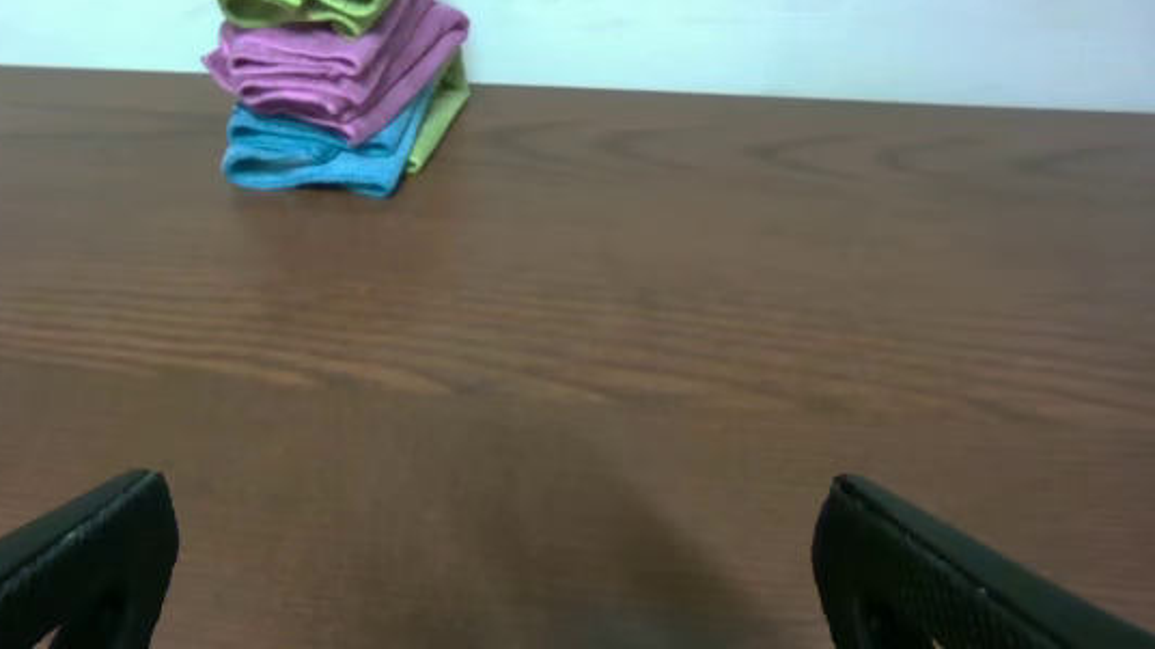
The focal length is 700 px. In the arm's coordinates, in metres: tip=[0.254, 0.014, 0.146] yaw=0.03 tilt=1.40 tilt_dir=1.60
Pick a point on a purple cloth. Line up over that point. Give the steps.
Purple cloth: at (315, 76)
Going straight down, the gripper lands: below the picture
Offset right in the picture ≈ -0.103 m
Offset up in the picture ≈ 0.339 m
Picture right, in the arm's axes = (cos(yaw), sin(yaw)) = (cos(0.03), sin(0.03)) = (1.000, 0.030)
Picture up, in the arm's axes = (-sin(yaw), cos(yaw)) = (-0.030, 1.000)
Move = offset right × picture right + offset up × picture up = -0.103 × (1.000, 0.030) + 0.339 × (-0.030, 1.000) = (-0.113, 0.336) m
Goal = tip + move = (0.254, 0.014) + (-0.113, 0.336) = (0.141, 0.350) m
Length of the move = √((-0.113)² + 0.336²) = 0.354 m
Lined up before moving (within 0.02 m)? 0.354 ≥ 0.02, so no
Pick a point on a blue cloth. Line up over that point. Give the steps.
Blue cloth: at (285, 154)
Going straight down, the gripper lands: below the picture
Offset right in the picture ≈ -0.128 m
Offset up in the picture ≈ 0.338 m
Picture right, in the arm's axes = (cos(yaw), sin(yaw)) = (cos(0.03), sin(0.03)) = (1.000, 0.030)
Picture up, in the arm's axes = (-sin(yaw), cos(yaw)) = (-0.030, 1.000)
Move = offset right × picture right + offset up × picture up = -0.128 × (1.000, 0.030) + 0.338 × (-0.030, 1.000) = (-0.138, 0.334) m
Goal = tip + move = (0.254, 0.014) + (-0.138, 0.334) = (0.116, 0.348) m
Length of the move = √((-0.138)² + 0.334²) = 0.361 m
Lined up before moving (within 0.02 m)? 0.361 ≥ 0.02, so no
